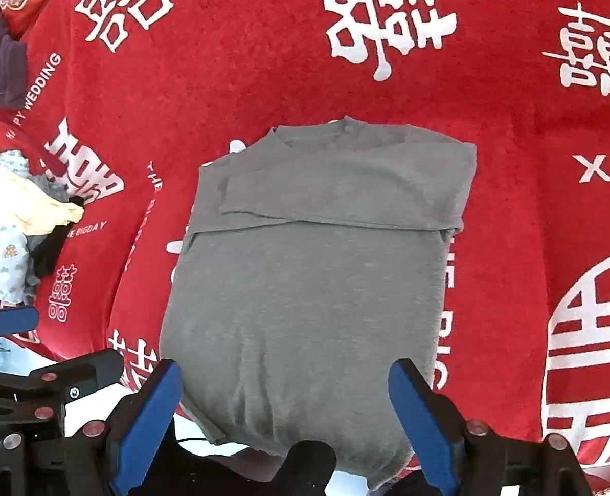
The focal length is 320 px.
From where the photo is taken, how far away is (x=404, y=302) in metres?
0.328

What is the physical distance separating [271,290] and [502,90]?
451 mm

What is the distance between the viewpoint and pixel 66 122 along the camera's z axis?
0.562m

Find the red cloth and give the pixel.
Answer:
(548, 249)

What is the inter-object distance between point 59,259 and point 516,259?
3.761ft

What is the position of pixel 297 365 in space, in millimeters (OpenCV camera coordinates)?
(-8, 137, 353)

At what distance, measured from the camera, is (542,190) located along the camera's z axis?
339 mm

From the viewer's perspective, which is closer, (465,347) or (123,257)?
(465,347)

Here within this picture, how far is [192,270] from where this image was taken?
0.480m

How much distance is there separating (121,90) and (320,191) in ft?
1.547

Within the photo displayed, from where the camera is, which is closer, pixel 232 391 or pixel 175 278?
pixel 232 391

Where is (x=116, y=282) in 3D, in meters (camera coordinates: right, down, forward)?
(-0.430, 0.071, 0.627)

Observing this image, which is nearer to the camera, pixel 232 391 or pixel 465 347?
pixel 465 347

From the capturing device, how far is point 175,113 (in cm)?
53.4

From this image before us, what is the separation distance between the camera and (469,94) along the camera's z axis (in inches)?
15.20

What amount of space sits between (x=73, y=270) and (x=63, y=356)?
0.270 metres

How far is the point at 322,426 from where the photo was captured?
1.063 feet

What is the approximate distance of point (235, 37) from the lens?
0.402 metres
